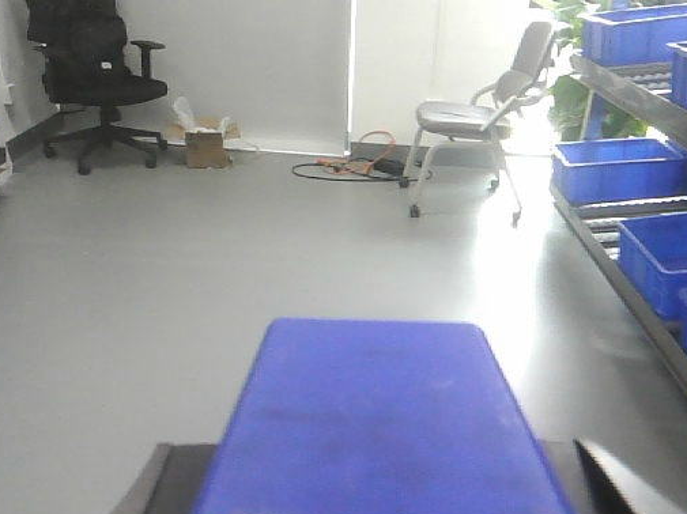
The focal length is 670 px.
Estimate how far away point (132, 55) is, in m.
3.531
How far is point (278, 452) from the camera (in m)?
0.084
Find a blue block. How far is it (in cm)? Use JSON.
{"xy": [381, 510], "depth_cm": 7.4}
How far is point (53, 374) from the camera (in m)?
1.831
